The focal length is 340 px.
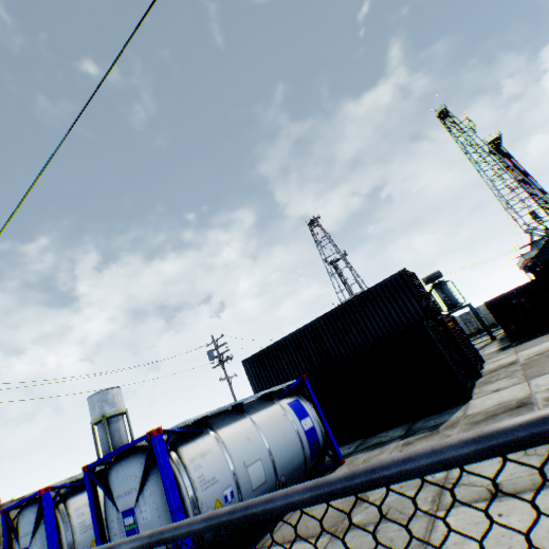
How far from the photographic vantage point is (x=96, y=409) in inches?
1597

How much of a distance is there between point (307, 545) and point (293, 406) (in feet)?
15.6

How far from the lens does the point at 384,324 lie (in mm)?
18794

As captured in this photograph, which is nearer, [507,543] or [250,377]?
[507,543]

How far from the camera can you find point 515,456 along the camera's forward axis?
262 inches

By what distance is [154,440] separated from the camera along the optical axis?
6.81 metres

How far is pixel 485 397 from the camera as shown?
12.2 meters

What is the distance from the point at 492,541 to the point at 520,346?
1933 cm

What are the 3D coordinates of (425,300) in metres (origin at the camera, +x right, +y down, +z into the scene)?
(7.51, 1.35, 17.77)

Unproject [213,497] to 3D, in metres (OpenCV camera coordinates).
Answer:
(-1.33, 4.71, 7.20)

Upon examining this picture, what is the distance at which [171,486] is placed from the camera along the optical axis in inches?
259

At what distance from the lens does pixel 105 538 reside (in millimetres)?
7614

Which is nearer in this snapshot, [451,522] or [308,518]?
[451,522]

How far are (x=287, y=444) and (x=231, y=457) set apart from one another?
234 cm

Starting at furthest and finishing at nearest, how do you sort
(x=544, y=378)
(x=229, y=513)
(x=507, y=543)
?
(x=544, y=378) > (x=507, y=543) > (x=229, y=513)

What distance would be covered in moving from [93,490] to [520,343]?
2352cm

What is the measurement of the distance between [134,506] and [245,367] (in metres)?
16.3

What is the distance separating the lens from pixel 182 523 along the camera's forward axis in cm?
143

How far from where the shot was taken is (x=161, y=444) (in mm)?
6840

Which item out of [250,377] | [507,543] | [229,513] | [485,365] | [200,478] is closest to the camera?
[229,513]

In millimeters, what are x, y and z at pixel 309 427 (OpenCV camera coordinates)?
(1059, 4968, 11216)

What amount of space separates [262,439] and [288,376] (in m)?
12.5
